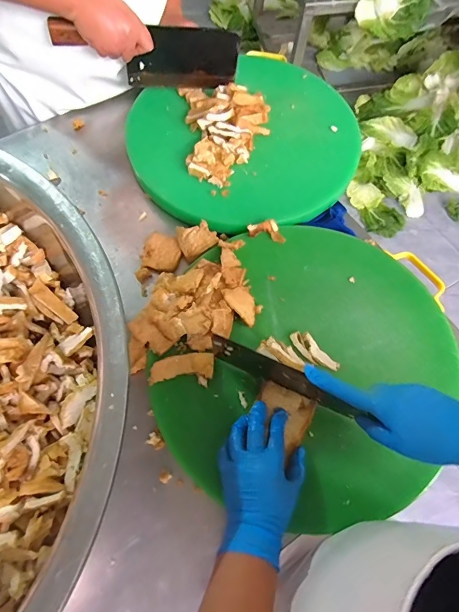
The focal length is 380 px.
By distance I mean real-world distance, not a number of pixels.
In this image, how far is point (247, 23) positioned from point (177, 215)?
87.10 inches

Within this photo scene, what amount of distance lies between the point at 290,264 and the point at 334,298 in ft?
0.27

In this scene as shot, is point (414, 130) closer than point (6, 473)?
No

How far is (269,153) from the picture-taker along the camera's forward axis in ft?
2.14

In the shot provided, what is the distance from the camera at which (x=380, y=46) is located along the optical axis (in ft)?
6.86

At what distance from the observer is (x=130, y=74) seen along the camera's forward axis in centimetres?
67.4

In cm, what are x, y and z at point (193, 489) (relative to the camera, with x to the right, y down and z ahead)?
(-4.4, 22.4, 46.9)

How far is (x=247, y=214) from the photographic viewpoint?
0.61 meters

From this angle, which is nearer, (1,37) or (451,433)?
(451,433)

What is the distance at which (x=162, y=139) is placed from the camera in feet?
2.17

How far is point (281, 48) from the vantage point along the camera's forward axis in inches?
77.39

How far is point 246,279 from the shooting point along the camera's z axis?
56.0 centimetres

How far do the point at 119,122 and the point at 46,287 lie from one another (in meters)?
0.43

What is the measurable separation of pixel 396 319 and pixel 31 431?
0.48 m

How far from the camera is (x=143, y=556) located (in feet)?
1.45

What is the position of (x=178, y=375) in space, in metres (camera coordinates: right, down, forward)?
(-0.066, 0.090, 0.499)

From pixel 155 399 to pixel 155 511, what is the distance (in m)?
0.13

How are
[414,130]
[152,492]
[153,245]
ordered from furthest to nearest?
[414,130]
[153,245]
[152,492]

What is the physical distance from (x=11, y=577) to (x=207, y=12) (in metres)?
2.75

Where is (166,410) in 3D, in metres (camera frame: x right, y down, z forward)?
(-0.080, 0.132, 0.486)

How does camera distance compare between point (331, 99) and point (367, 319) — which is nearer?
point (367, 319)

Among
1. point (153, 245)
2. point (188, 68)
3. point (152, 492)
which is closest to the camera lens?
point (152, 492)

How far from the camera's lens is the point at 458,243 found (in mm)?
1679
